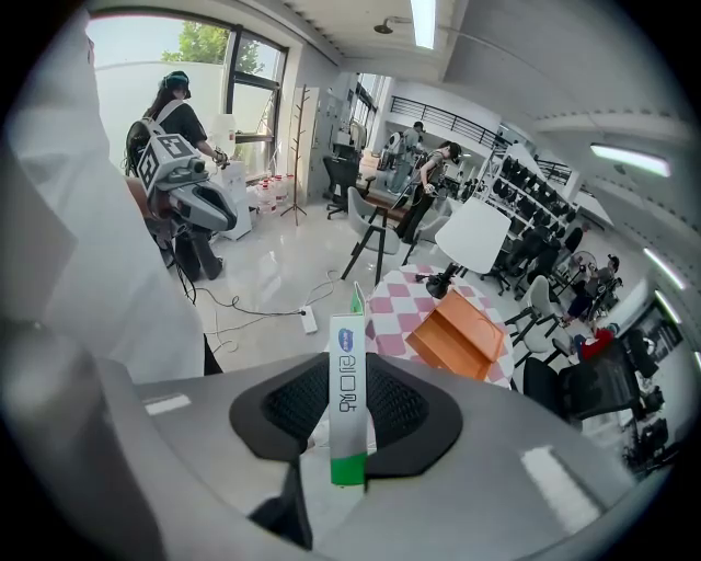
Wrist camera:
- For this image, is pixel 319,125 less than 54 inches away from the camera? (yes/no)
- no
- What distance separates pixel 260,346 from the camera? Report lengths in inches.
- about 39.3 inches
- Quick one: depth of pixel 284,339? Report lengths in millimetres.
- about 1078 millimetres
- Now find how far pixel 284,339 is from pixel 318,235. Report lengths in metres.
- about 1.419 metres
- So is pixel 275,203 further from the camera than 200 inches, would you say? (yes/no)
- no
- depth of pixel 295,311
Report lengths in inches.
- about 49.3 inches
